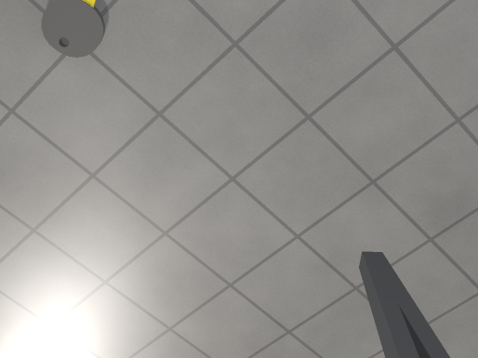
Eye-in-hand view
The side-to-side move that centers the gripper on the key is 4.3 cm left.
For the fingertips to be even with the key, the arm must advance 11.2 cm.
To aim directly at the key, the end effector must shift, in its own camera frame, up.
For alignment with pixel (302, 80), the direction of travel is right.
